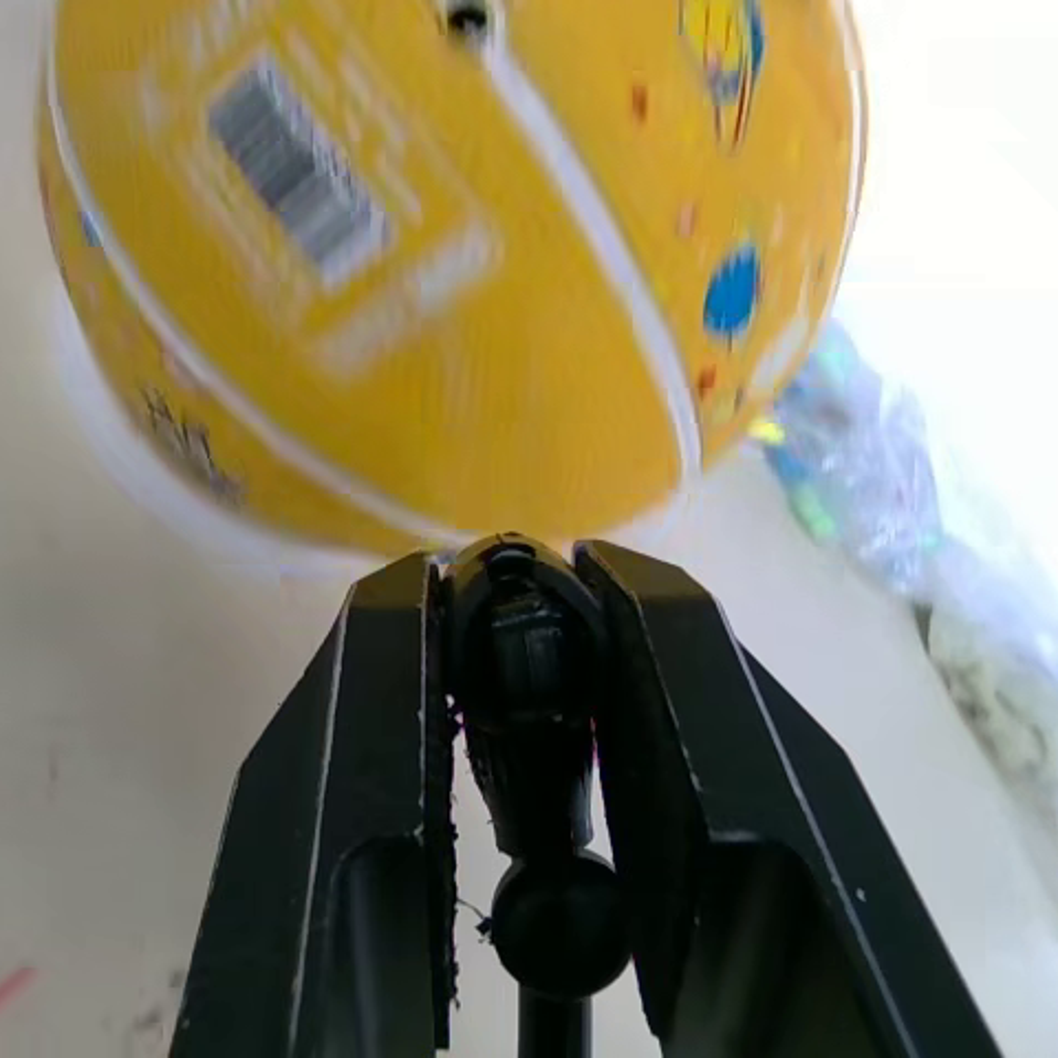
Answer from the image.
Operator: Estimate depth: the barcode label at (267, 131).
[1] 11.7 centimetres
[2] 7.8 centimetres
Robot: [1] 11.7 centimetres
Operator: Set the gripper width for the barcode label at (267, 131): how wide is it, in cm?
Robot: 1.3 centimetres.
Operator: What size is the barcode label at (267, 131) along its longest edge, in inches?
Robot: 1.2 inches.
